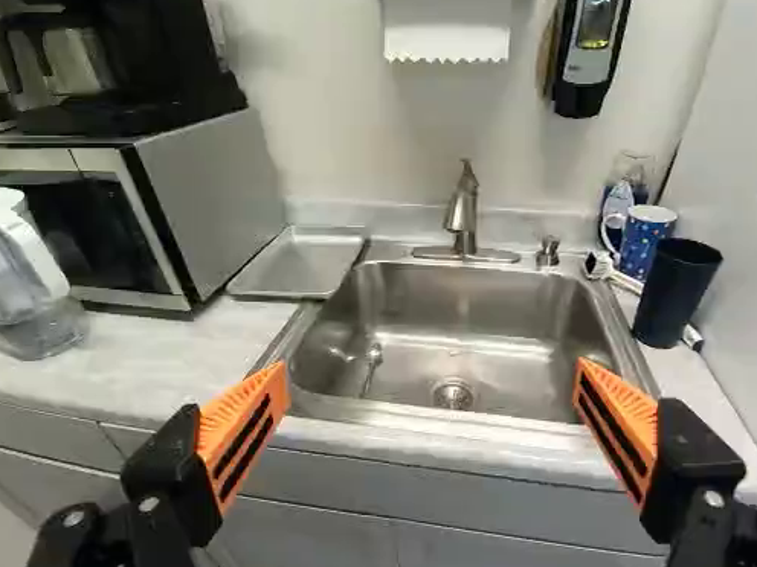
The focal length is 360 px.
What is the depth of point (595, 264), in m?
0.764
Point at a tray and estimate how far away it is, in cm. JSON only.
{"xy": [298, 264], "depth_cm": 84.4}
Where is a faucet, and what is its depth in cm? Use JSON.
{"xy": [464, 214], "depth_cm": 62.6}
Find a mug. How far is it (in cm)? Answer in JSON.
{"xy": [644, 238], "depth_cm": 72.0}
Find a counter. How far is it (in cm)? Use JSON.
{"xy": [154, 363], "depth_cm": 59.6}
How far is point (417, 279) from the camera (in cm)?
87.7
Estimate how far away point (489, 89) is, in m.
0.774
